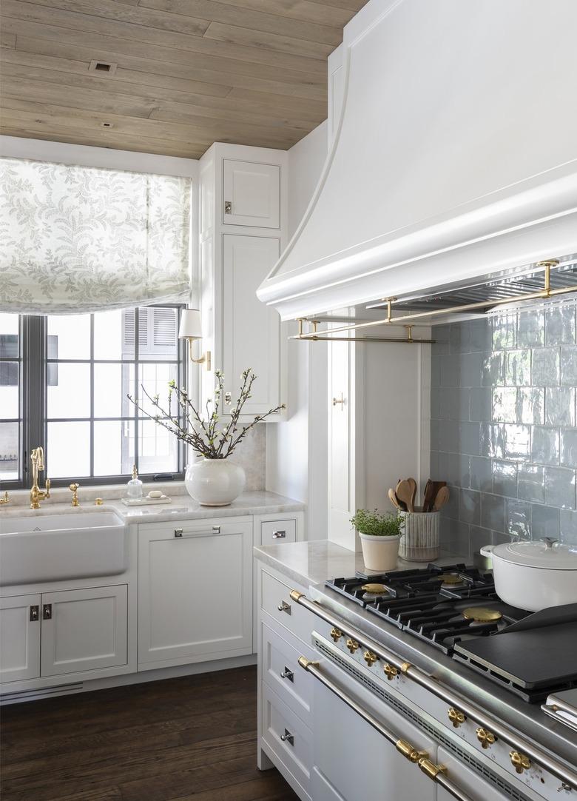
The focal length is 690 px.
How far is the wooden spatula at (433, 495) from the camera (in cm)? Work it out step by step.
Edges: (429, 479), (429, 512)
True size ≈ 11.6 cm
Size in the image = 512 - 479 = 33 px
Distance = focal length × true size / size in the image = 690 × 11.6 / 33 = 242.5 cm
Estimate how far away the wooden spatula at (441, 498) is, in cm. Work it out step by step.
Edges: (447, 485), (436, 511)
True size ≈ 9.6 cm
Size in the image = √((447 - 436)² + (511 - 485)²) = 28 px
Distance = focal length × true size / size in the image = 690 × 9.6 / 28 = 236.6 cm
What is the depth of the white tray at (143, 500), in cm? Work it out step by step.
Edges: (121, 502), (171, 499)
True size ≈ 27.0 cm
Size in the image = √((171 - 121)² + (502 - 499)²) = 50 px
Distance = focal length × true size / size in the image = 690 × 27.0 / 50 = 372.6 cm
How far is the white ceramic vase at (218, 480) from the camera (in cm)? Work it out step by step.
Edges: (184, 483), (245, 483)
True size ≈ 31.8 cm
Size in the image = 245 - 184 = 61 px
Distance = focal length × true size / size in the image = 690 × 31.8 / 61 = 359.7 cm
